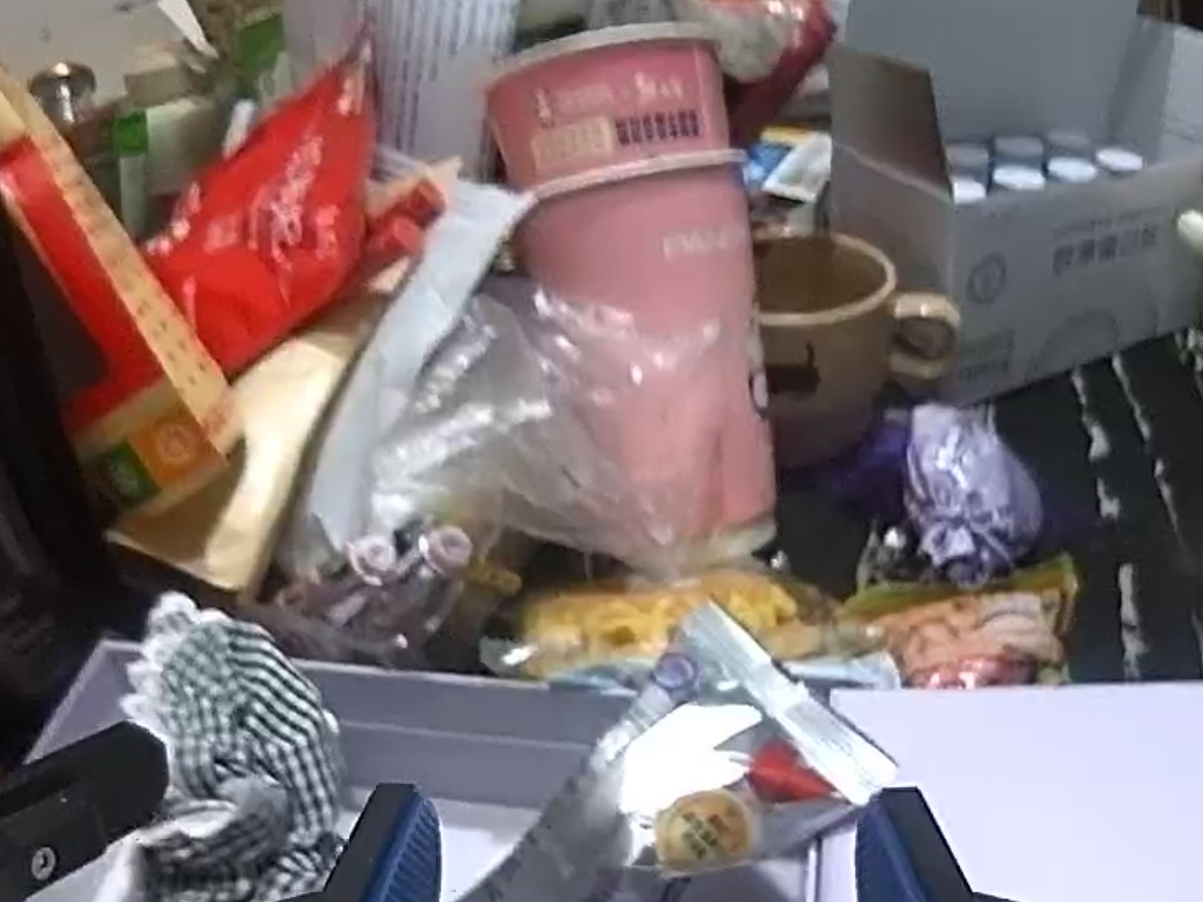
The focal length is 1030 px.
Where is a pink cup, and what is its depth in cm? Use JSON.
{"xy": [654, 238], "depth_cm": 30.8}
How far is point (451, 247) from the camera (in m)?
0.318
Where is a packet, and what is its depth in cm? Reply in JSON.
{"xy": [729, 764], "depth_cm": 22.3}
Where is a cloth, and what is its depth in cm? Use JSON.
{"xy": [238, 839], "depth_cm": 21.0}
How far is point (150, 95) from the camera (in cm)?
51.0
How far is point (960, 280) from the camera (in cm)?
40.0
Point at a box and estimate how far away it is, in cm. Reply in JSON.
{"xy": [1062, 275], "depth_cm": 42.8}
